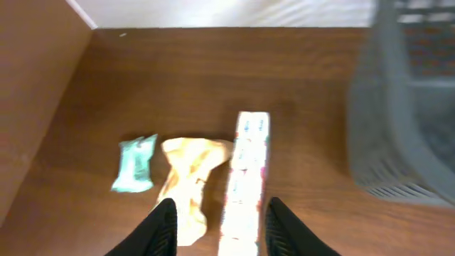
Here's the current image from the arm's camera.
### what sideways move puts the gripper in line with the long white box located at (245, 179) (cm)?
right: 2.9 centimeters

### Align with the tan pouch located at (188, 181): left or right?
left

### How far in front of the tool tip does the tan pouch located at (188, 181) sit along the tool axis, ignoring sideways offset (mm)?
278 millimeters

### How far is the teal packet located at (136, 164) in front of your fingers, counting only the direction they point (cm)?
30.7 centimeters

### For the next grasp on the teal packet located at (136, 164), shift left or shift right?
left

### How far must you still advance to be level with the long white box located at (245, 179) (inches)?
9.4 inches

